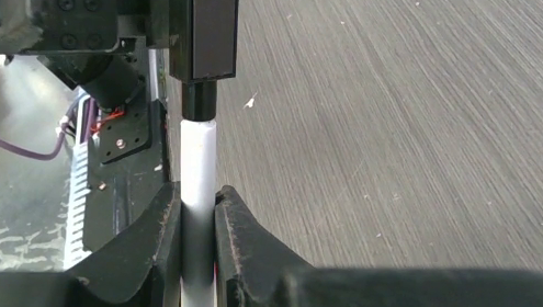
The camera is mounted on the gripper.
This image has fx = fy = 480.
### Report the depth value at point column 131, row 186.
roughly 498 mm

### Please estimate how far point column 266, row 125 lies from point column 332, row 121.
roughly 67 mm

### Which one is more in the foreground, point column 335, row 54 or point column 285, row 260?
point column 285, row 260

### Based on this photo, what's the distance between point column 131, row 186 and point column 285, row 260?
roughly 439 mm

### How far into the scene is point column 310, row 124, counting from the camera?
roughly 452 mm

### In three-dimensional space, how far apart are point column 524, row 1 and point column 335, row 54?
roughly 164 mm

